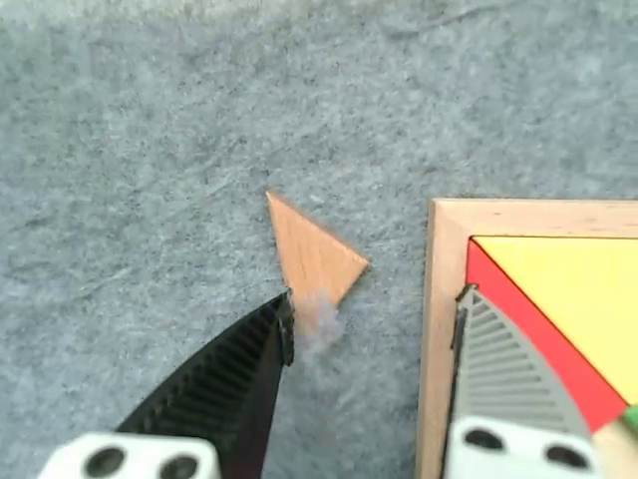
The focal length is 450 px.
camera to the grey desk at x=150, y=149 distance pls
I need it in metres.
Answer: About 0.132 metres
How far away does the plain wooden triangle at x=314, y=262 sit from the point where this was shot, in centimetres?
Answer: About 13.4 centimetres
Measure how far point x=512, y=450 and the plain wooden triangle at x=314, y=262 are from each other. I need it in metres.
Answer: About 0.075 metres
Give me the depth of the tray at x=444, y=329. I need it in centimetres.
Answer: About 12.9 centimetres
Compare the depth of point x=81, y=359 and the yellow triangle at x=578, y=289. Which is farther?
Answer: Point x=81, y=359
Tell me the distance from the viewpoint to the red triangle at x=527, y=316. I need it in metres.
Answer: About 0.127 metres
